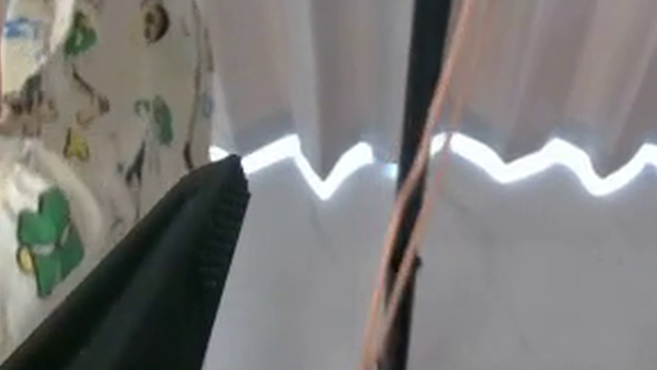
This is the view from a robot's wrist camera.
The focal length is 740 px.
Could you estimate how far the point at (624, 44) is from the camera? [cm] 120 cm.
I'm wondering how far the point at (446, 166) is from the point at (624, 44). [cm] 46 cm.
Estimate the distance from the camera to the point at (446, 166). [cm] 151 cm.
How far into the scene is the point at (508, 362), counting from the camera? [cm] 131 cm.
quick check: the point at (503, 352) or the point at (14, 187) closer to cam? The point at (14, 187).
